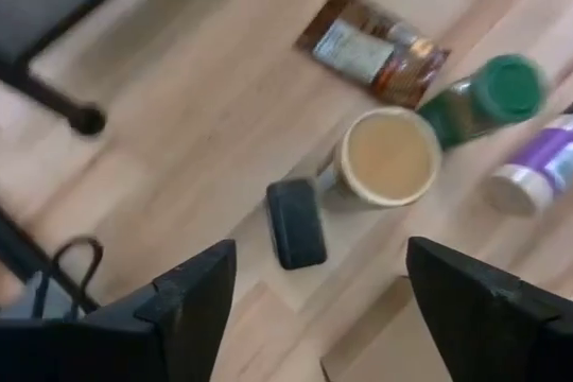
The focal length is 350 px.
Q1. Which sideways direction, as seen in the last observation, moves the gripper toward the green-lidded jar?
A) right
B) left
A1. A

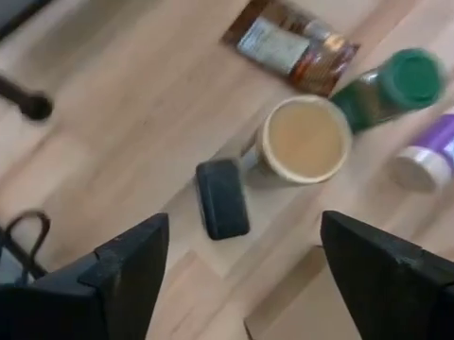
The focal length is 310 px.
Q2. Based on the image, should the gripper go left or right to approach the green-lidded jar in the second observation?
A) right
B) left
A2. A

